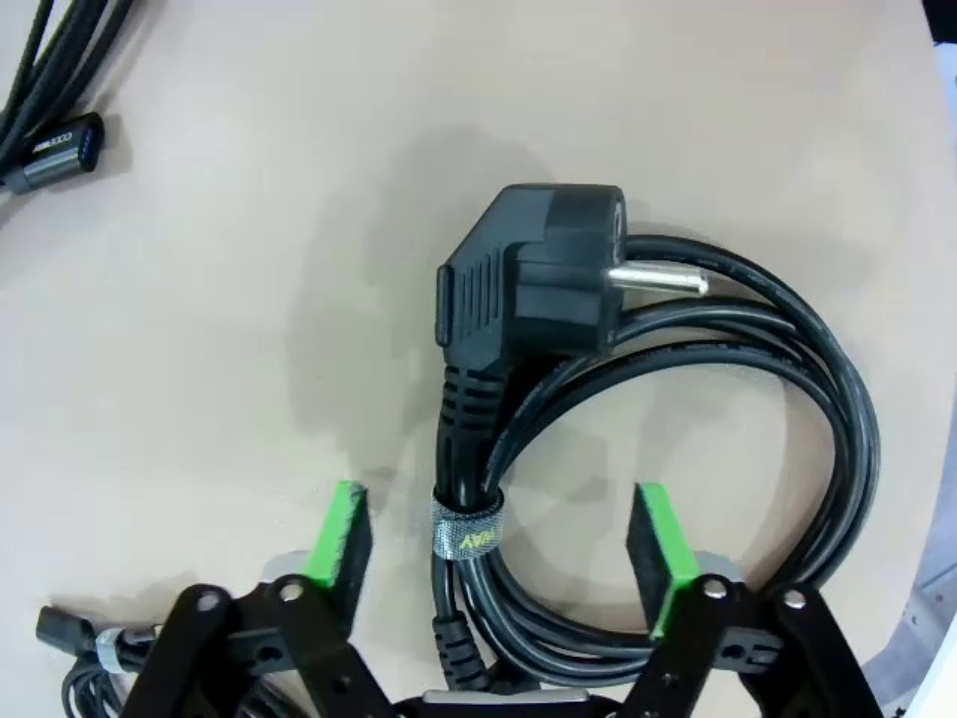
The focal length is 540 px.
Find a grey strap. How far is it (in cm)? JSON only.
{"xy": [467, 527], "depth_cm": 13.7}
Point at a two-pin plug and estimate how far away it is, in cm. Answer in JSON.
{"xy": [539, 292], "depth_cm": 10.8}
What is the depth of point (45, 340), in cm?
13.3
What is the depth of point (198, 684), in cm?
7.1
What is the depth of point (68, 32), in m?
0.090
